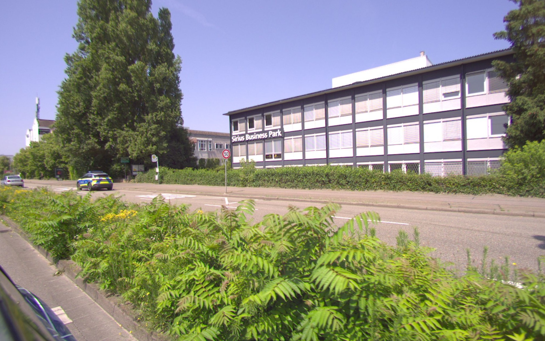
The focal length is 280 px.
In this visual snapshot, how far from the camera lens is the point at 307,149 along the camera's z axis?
3446cm

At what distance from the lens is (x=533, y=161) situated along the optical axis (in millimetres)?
12085

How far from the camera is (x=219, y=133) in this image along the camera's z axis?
7715cm

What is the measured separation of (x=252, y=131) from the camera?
1582 inches

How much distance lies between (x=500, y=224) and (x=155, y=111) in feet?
126

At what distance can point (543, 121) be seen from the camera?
15032mm

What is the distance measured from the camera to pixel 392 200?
41.1 ft

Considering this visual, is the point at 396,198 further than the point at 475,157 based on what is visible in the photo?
No

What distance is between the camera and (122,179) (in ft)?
126

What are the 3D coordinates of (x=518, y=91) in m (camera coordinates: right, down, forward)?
(16.06, -4.89, 18.17)

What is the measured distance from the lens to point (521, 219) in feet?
26.6

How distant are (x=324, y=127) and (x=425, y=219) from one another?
25045 millimetres

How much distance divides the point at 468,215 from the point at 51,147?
67.9 metres

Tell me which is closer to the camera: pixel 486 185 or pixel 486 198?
pixel 486 198

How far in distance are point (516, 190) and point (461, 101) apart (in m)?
14.6

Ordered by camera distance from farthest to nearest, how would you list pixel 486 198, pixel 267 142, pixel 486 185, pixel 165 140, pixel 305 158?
1. pixel 165 140
2. pixel 267 142
3. pixel 305 158
4. pixel 486 185
5. pixel 486 198

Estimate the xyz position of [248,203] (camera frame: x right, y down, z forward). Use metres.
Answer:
(-0.96, 1.60, 13.84)

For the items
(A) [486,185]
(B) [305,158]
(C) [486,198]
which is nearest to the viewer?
(C) [486,198]

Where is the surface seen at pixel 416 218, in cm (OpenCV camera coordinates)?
(448, 143, 856)

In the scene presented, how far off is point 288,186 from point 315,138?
48.9ft

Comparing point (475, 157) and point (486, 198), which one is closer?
point (486, 198)

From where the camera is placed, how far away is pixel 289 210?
11.2 metres

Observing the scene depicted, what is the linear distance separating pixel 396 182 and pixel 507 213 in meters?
6.37
